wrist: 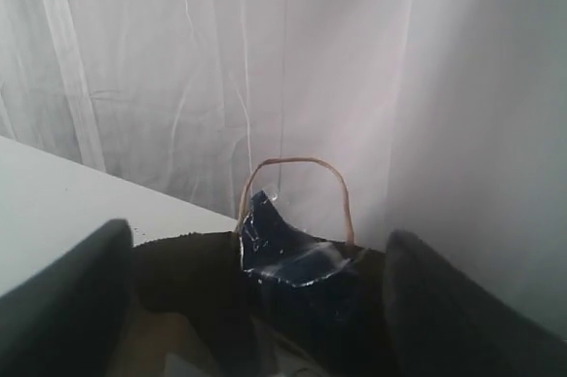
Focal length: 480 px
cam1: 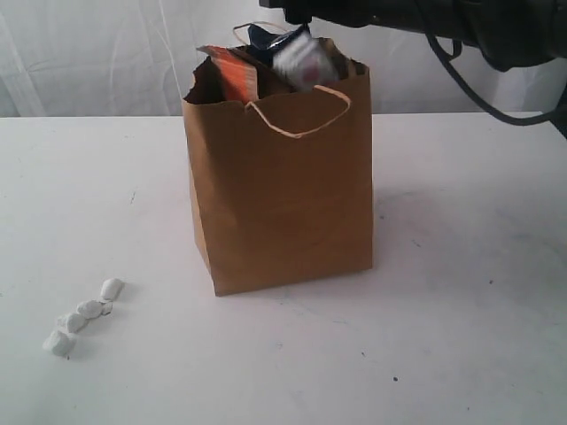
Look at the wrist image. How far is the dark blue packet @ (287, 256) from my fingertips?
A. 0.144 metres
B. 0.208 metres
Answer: A. 0.144 metres
